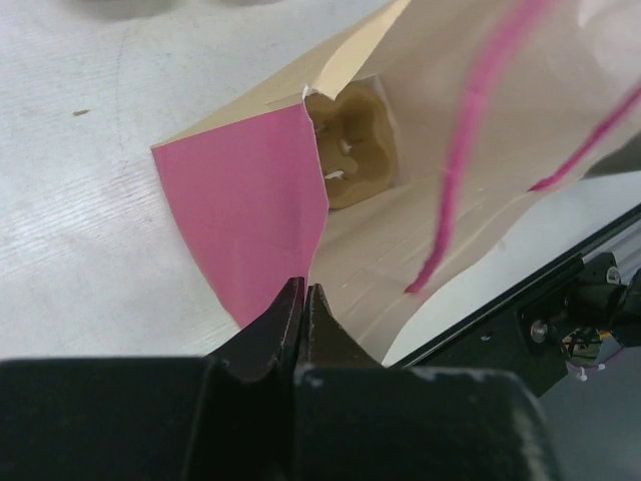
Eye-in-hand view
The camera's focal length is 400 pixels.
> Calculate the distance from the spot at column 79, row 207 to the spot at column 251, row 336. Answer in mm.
300 millimeters
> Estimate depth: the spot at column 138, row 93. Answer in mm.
339 millimeters
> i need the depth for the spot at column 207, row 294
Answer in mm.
362 millimeters
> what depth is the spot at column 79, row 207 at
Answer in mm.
323 millimeters
